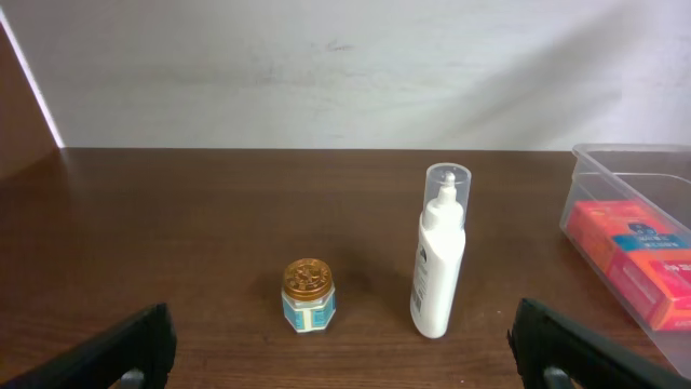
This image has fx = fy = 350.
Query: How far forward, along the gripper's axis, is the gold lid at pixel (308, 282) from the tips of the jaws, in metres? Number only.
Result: 0.145
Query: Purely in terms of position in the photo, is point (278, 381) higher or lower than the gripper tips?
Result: lower
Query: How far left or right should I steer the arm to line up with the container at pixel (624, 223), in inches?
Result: right 10.1
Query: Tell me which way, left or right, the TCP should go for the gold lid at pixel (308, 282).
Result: left
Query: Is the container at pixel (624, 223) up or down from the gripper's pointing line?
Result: down
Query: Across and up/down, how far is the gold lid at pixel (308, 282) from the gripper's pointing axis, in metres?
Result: left 0.030; down 0.109
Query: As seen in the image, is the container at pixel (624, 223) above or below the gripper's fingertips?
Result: above
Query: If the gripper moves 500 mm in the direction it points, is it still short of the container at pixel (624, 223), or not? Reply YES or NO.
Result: NO
